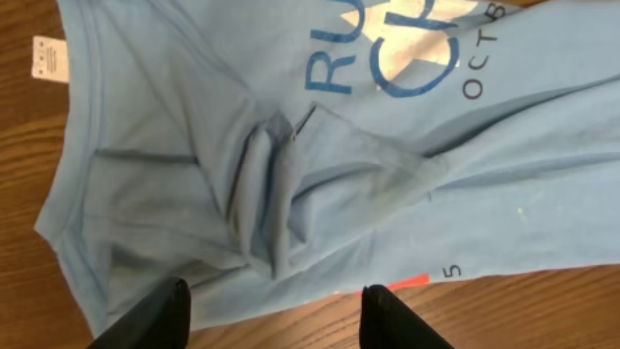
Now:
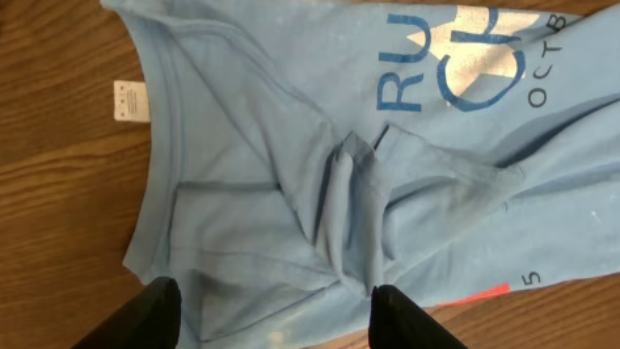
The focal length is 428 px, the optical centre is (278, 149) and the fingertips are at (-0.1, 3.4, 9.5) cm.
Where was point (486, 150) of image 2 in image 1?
[415, 139]
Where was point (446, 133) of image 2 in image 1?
[375, 118]
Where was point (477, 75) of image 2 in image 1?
[410, 60]
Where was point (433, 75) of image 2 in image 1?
[365, 57]
